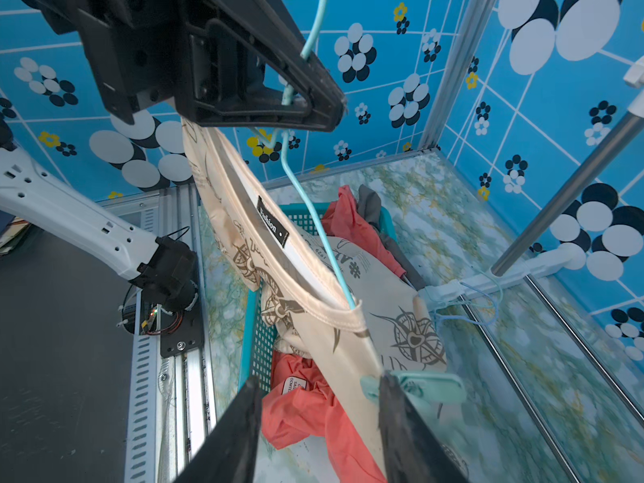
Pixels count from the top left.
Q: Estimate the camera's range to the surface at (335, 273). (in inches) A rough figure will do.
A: 6 inches
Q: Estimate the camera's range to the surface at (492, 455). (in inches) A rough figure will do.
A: 17 inches
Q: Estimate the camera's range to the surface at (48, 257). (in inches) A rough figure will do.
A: 21 inches
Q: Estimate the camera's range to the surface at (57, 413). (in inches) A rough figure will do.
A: 16 inches
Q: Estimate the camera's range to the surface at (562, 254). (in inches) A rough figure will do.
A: 24 inches
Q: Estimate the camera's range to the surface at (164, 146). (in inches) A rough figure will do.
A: 25 inches
